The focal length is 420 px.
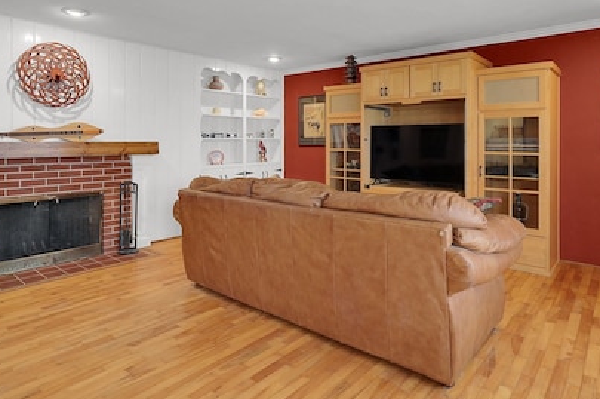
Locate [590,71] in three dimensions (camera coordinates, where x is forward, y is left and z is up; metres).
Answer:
(3.91, -2.71, 1.21)

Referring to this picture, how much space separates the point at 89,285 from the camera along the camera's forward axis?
11.7ft

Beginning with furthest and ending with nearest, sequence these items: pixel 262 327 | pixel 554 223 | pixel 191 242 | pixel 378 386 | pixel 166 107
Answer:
pixel 166 107 > pixel 554 223 > pixel 191 242 > pixel 262 327 > pixel 378 386

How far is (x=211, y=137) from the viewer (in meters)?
5.59

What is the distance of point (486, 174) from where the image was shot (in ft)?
13.8

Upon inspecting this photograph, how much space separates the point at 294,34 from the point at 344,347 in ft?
10.2

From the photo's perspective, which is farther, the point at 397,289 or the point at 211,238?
the point at 211,238

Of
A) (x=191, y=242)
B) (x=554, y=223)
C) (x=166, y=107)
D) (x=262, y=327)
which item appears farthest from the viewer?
(x=166, y=107)

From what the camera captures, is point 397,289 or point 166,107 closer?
point 397,289

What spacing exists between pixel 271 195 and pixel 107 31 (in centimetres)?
273

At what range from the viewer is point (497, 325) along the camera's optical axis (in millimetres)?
2855

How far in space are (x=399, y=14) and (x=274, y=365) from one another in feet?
9.78

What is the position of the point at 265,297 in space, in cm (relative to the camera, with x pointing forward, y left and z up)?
(288, 24, -64)

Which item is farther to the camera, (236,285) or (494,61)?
(494,61)

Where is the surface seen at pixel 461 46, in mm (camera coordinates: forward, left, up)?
(4607, -1806, 1728)

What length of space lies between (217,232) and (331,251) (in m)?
1.05

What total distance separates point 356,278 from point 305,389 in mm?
603

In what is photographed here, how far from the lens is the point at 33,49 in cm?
368

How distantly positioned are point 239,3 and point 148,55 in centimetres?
188

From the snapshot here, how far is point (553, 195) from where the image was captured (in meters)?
4.02

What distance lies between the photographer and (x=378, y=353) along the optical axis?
7.74 feet

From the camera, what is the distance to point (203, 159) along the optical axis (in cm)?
561

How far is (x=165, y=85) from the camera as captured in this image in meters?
4.86
